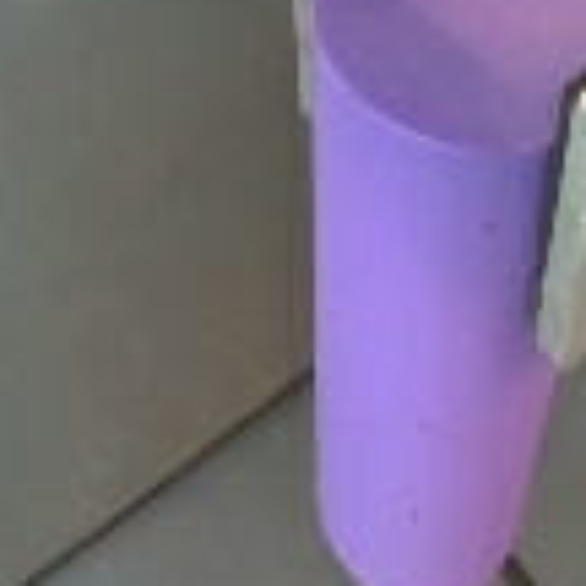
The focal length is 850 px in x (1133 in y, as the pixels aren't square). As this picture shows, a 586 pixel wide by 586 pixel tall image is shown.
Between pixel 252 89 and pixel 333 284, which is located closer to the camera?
pixel 333 284

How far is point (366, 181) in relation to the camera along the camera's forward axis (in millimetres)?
130

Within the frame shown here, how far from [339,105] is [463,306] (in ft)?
0.101

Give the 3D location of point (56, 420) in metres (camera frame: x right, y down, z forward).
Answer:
(-0.101, 0.042, 0.381)

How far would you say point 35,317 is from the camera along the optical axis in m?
0.375

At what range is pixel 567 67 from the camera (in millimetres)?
128

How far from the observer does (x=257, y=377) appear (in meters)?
0.415

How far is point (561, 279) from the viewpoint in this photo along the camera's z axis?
0.124m

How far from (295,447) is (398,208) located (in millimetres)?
295

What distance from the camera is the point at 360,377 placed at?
15.5 centimetres

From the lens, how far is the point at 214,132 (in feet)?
1.306

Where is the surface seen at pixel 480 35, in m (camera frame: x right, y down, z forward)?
(0.029, -0.030, 0.132)

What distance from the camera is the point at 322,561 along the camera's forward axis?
0.387m

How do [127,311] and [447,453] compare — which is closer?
[447,453]

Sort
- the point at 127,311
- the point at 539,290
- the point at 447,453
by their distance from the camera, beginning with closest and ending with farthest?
the point at 539,290 → the point at 447,453 → the point at 127,311

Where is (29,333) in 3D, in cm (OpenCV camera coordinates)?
(-11.0, 1.3, 37.4)

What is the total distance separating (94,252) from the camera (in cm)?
38.2

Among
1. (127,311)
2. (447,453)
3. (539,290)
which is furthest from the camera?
(127,311)

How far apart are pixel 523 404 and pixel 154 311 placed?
0.855 feet

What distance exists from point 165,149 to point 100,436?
0.100 meters

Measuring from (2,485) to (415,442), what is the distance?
26.5 cm

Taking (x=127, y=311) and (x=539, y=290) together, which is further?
(x=127, y=311)

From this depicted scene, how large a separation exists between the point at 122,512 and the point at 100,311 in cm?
7.2
